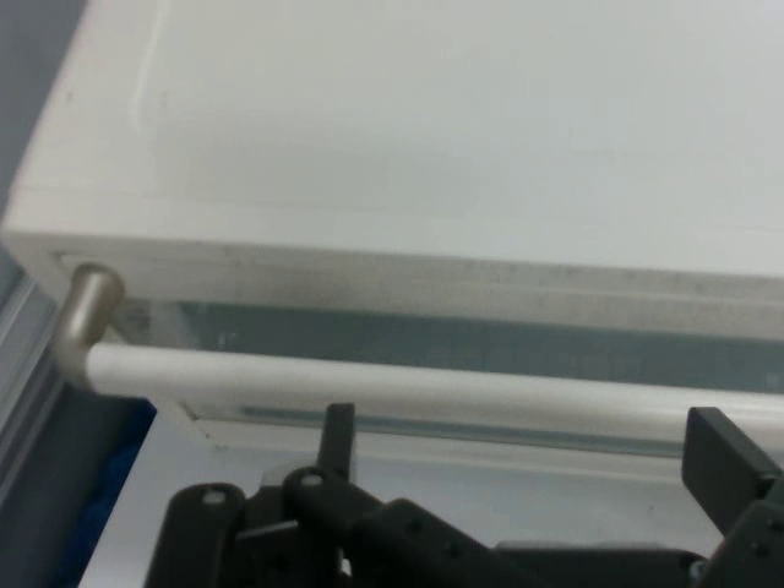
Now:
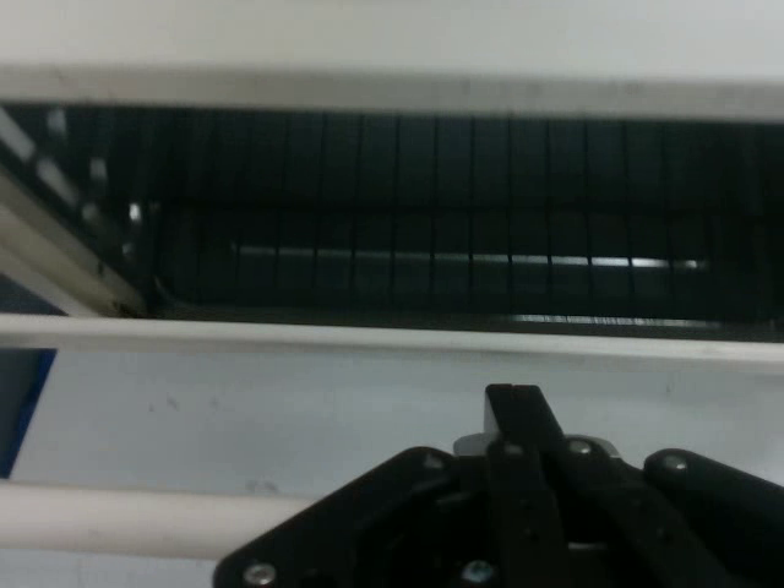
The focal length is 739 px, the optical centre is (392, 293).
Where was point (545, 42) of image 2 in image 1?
[526, 242]
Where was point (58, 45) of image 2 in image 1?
[233, 233]
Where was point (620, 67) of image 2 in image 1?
[571, 259]
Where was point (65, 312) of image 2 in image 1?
[166, 411]
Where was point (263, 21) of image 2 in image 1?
[357, 223]
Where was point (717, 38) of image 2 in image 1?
[631, 244]
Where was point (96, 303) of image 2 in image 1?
[192, 404]
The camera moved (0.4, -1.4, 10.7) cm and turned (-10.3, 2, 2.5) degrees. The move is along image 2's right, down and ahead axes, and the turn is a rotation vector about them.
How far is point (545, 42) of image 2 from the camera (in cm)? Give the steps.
Match in image 1: (526, 242)
Lens distortion: small
With the camera's turn undone = (526, 242) rotated by (10.3, -2, -2.5) degrees = (498, 101)
Parallax in y = 101 - 42 = 59 px
Pixels from centre = 101 - 293 = -192 px
Depth = (focal length * move down - pixels from centre * move ahead) / parallax = (739 * (-1.4) - (-192) * 10.7) / 59 = (-1034.6 - (-2054.4)) / 59 = 1019.8 / 59 = 17.3 cm
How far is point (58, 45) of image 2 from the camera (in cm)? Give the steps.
Match in image 1: (233, 233)
Lens distortion: small
With the camera's turn undone = (233, 233) rotated by (10.3, -2, -2.5) degrees = (195, 103)
Parallax in x = 195 - 58 = 137 px
Pixels from centre = 195 - 392 = -197 px
Depth = (focal length * move right - pixels from centre * move ahead) / parallax = (739 * 0.4 - (-197) * 10.7) / 137 = (295.6 - (-2107.9)) / 137 = 2403.5 / 137 = 17.5 cm
